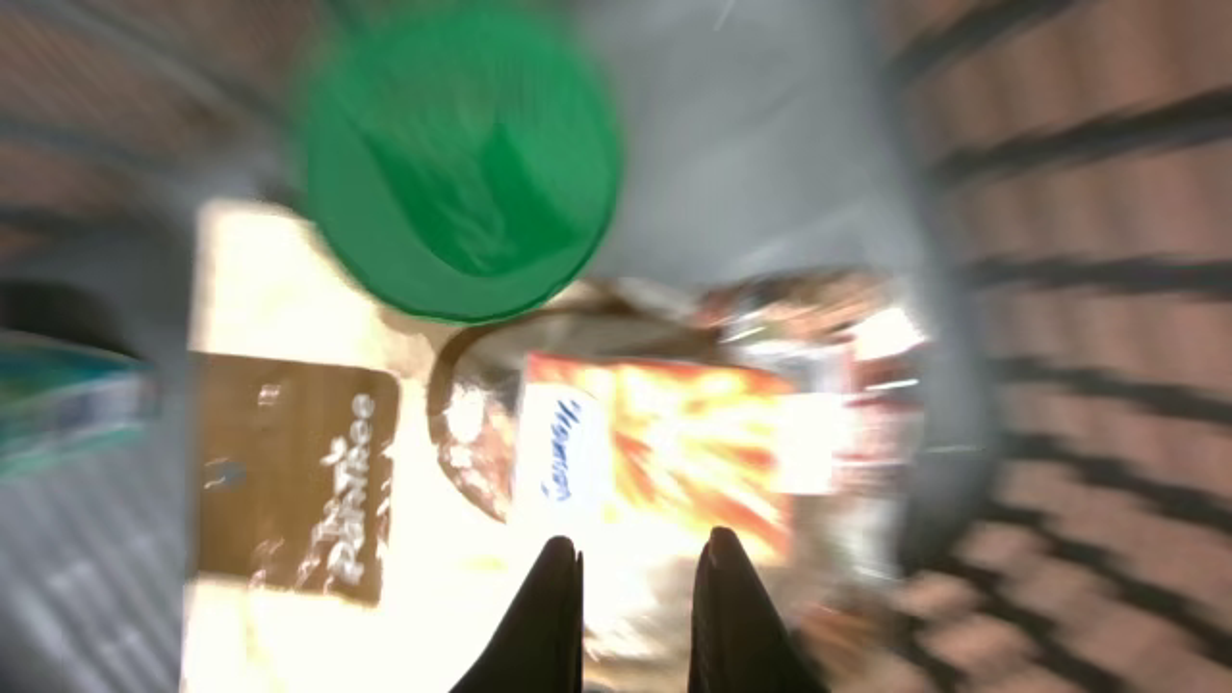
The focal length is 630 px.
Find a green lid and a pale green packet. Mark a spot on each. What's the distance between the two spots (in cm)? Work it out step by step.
Green lid: pixel (459, 135), depth ≈ 12.1 cm
Pale green packet: pixel (74, 387), depth ≈ 17.9 cm
Gap in the image plane ≈ 13.7 cm
Depth gap = 17.9 - 12.1 = 5.8 cm
Distance = √(gap in the image plane² + depth gap²) = √(13.7² + 5.8²) = 14.9 cm
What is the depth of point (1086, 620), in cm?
18.7
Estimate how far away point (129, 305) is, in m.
0.20
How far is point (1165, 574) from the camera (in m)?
0.17
